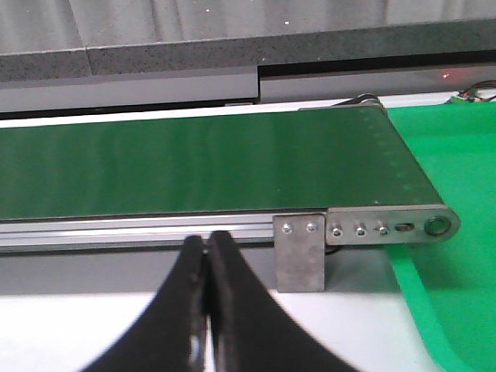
Query: How far to the left or right of where the gripper is pointing is the roller bracket at (x=386, y=225)? Roughly is fine.
Result: 115 millimeters right
Query: What is the remaining forward travel for the fingers to reach the roller bracket at (x=386, y=225)? Roughly is fine.
Result: 150 millimeters
